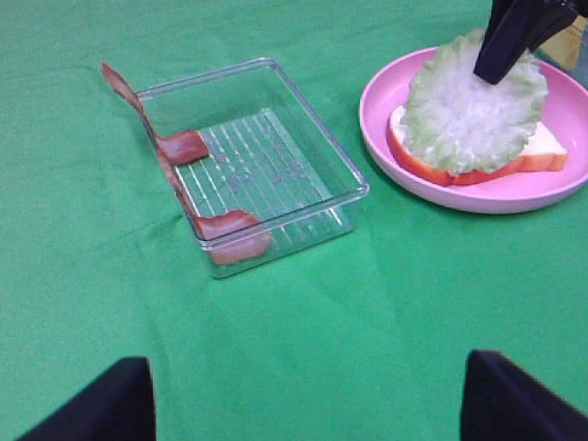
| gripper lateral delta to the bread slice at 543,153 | Right: 8.0 inches. |
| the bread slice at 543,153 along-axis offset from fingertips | 15.3 inches. |
